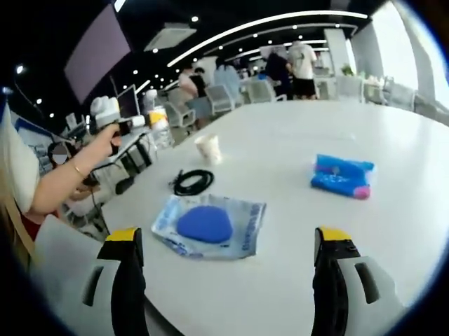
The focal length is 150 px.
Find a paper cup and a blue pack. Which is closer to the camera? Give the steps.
Paper cup: pixel (208, 148), depth ≈ 40.9 cm
Blue pack: pixel (342, 176), depth ≈ 22.8 cm
Compare the depths: 22.8 < 40.9
Answer: blue pack
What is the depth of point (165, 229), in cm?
25.0
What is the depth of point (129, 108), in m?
0.570
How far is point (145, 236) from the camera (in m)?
0.258
